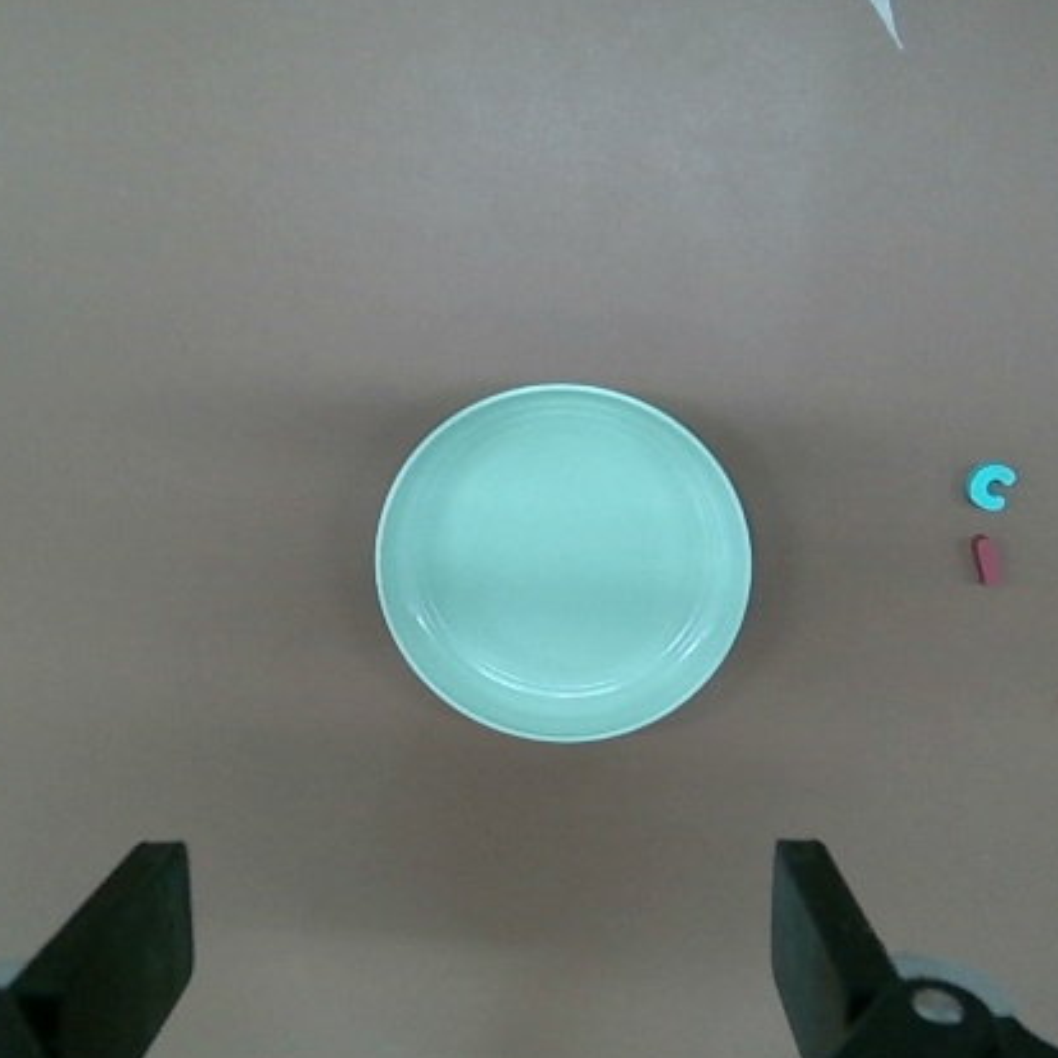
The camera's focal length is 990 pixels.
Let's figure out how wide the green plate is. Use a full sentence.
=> The green plate has a width of 19.7 cm.
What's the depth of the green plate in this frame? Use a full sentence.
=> Relative to the camera, the green plate sits at a depth of 53.9 cm.
